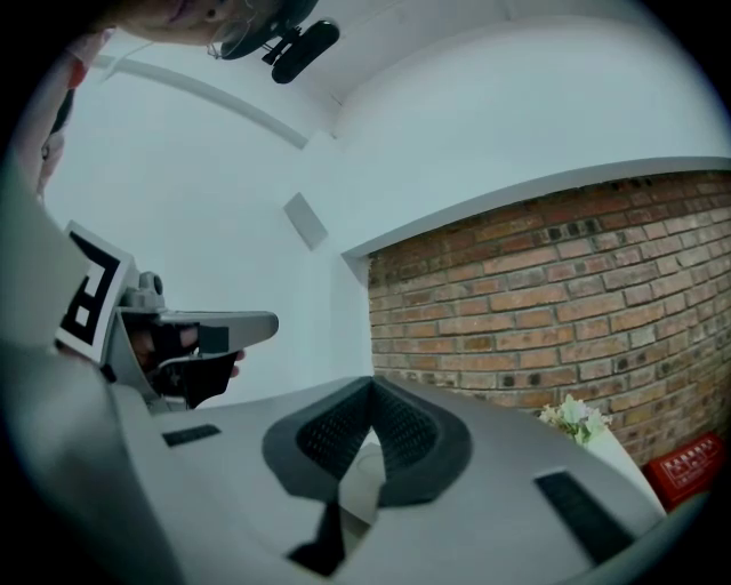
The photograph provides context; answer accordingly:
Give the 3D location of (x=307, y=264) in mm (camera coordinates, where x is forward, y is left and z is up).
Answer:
(756, 290, 119)

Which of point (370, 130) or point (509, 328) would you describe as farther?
point (370, 130)

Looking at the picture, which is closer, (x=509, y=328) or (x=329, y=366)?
(x=509, y=328)

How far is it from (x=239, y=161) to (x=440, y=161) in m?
0.829

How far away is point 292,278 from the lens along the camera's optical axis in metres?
0.688

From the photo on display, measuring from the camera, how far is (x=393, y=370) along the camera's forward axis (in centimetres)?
63.7

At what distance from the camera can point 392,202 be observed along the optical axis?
1.878ft

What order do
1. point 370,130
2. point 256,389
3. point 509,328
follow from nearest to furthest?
point 509,328 < point 256,389 < point 370,130

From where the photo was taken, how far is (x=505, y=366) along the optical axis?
1.341 ft

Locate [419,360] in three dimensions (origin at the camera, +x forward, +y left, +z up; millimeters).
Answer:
(582, -174, -251)

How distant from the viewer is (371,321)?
2.459 ft

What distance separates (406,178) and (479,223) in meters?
0.302

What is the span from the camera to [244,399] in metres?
0.437

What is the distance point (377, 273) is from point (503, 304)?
51.0 centimetres

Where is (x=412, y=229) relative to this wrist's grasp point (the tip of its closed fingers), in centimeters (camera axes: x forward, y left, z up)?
(46.5, -15.2, 26.7)

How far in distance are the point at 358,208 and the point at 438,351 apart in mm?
631

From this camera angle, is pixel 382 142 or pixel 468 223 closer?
pixel 468 223

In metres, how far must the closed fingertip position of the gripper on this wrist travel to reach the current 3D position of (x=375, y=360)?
0.642

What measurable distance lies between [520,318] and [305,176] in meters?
0.971

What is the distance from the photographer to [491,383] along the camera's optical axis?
0.422 meters

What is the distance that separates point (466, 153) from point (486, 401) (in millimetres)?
771

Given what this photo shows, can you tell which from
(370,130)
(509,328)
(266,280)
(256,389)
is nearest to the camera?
(509,328)

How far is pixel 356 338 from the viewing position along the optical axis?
0.695 m

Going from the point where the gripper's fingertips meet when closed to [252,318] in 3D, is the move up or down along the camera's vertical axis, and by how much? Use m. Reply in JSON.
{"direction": "up", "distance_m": 0.032}

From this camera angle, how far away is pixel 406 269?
686 mm

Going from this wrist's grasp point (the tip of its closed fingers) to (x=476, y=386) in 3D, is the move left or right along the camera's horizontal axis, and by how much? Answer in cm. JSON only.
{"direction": "right", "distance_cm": 33.6}

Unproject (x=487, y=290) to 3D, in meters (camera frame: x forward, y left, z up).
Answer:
(0.484, -0.365, -0.001)
